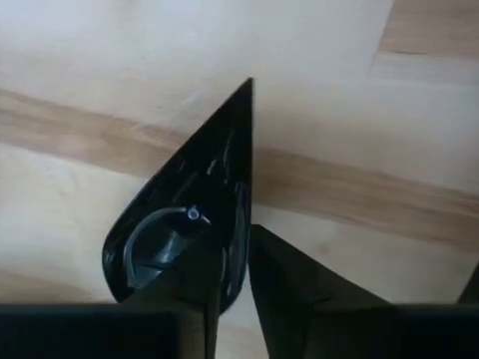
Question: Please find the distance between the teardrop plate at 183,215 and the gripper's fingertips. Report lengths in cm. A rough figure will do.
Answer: The gap is 2 cm.

